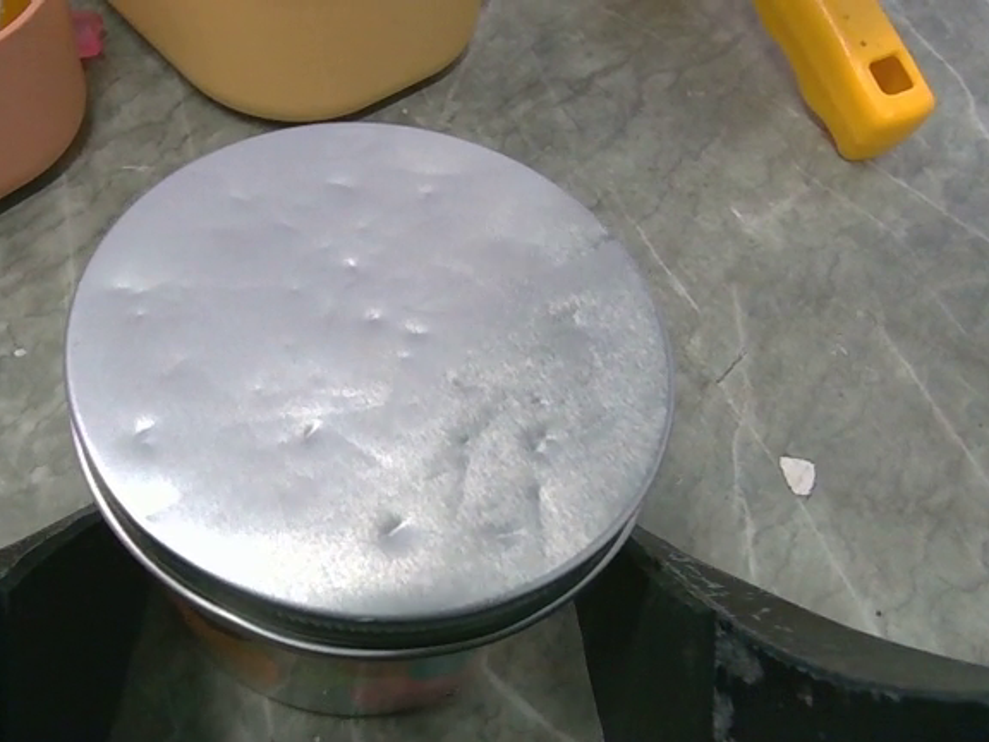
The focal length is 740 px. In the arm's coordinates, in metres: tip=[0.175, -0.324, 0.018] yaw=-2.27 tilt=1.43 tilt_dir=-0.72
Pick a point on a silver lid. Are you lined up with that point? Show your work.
Silver lid: pixel (373, 387)
Spot straight below the gripper: (359, 503)
Gap right in the picture ≈ -0.003 m
Gap up in the picture ≈ -0.010 m (measured parallel to the ground, though from here the point appears above the landing spot)
Picture right, in the arm's axes = (cos(yaw), sin(yaw)) = (cos(-2.27), sin(-2.27)) = (-0.644, -0.765)
Picture up, in the arm's axes = (-sin(yaw), cos(yaw)) = (0.765, -0.644)
Move = gap right · picture right + gap up · picture up = -0.003 · (-0.644, -0.765) + (-0.010) · (0.765, -0.644) = (-0.006, 0.009) m
Goal = tip + move = (0.175, -0.324) + (-0.006, 0.009) = (0.169, -0.315) m
Length of the move = √((-0.006)² + 0.009²) = 0.011 m
Lined up (within 0.02 m)? 0.011 < 0.02, so yes
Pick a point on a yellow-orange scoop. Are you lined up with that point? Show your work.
Yellow-orange scoop: pixel (864, 86)
Spot straight below the gripper: (359, 503)
Gap right in the picture ≈ 0.143 m
Gap up in the picture ≈ 0.135 m
Picture right, in the arm's axes = (cos(yaw), sin(yaw)) = (cos(-2.27), sin(-2.27)) = (-0.644, -0.765)
Picture up, in the arm's axes = (-sin(yaw), cos(yaw)) = (0.765, -0.644)
Move = gap right · picture right + gap up · picture up = 0.143 · (-0.644, -0.765) + 0.135 · (0.765, -0.644) = (0.011, -0.196) m
Goal = tip + move = (0.175, -0.324) + (0.011, -0.196) = (0.186, -0.520) m
Length of the move = √(0.011² + (-0.196)²) = 0.196 m
Lined up (within 0.02 m)? 0.196 ≥ 0.02, so no
